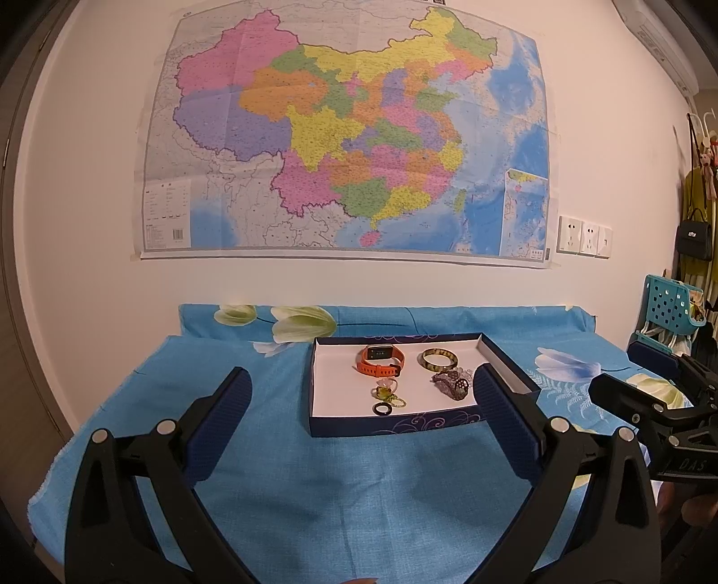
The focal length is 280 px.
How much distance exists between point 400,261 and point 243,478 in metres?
0.435

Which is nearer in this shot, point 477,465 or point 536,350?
point 477,465

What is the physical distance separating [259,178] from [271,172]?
26mm

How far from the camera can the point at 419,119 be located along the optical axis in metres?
0.439

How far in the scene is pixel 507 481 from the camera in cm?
19.7

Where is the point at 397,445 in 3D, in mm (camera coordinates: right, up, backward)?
(39, -167, -260)

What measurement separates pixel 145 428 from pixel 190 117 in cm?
55.0

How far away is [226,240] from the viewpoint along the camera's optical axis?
0.477m

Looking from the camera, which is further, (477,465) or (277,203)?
(277,203)

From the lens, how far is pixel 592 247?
0.540m

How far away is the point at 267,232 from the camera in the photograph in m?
0.481

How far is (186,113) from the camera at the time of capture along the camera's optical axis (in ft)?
1.289

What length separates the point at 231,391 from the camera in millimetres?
89

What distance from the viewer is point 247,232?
477 mm

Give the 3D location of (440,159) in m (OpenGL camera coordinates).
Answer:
(0.149, 0.245, -0.463)

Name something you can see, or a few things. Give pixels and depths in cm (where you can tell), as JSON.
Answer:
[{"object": "orange watch", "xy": [380, 360]}, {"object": "shallow dark blue box", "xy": [395, 425], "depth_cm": 27.0}, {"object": "dark beaded bracelet", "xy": [451, 385]}, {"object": "yellow-green bangle", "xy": [440, 359]}, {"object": "blue flowered cloth", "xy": [313, 494], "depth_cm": 19.4}]

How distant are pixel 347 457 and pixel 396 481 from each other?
57mm

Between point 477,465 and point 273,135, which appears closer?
point 477,465
